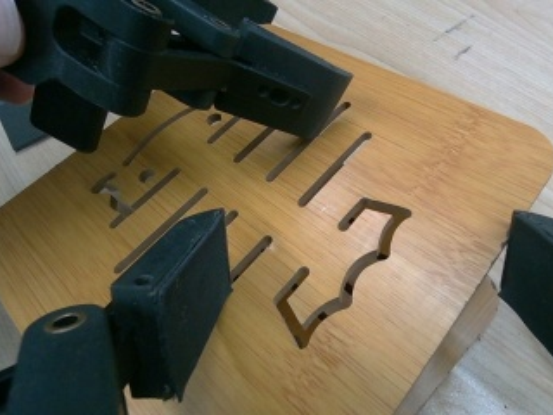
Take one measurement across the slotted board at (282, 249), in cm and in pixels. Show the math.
Real span ≈ 16.2 cm
Opposite edges: (65, 160), (481, 331)
Span in pixels = √((481 - 65)² + (331 - 160)²) = 450 px
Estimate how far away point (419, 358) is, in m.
0.076
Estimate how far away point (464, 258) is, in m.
0.085
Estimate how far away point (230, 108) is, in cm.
10.2
